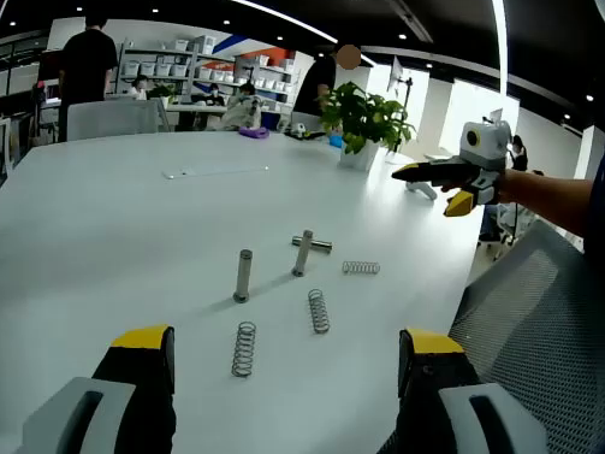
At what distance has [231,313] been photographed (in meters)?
0.24

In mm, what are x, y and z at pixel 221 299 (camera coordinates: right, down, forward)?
(-84, 77, 251)

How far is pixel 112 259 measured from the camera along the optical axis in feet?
0.81

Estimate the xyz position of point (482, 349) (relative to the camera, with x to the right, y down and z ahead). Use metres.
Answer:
(0.216, 0.149, 0.220)

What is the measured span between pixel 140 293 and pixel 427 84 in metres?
6.24

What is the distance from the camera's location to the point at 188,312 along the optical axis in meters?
0.22

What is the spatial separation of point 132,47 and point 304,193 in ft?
19.99

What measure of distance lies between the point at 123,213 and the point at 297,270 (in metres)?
0.30

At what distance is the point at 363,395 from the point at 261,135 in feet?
4.03

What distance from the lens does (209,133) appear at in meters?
1.16

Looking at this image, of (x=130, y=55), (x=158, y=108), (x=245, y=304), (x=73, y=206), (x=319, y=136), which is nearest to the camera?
(x=245, y=304)

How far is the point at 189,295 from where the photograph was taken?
24.2cm

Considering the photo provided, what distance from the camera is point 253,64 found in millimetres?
3987

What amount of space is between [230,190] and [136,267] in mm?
305

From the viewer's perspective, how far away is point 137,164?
1.842ft

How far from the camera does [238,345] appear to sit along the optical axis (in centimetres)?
20.2

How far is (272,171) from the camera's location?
713mm

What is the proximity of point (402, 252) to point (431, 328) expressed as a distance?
0.18 metres

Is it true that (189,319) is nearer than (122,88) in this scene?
Yes

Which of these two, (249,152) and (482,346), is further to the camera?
(249,152)

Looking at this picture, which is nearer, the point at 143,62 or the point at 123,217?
the point at 123,217

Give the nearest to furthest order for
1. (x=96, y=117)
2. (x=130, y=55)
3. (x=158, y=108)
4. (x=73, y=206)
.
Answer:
(x=73, y=206), (x=96, y=117), (x=158, y=108), (x=130, y=55)

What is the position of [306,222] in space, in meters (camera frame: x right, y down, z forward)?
(0.006, -0.009, 0.460)
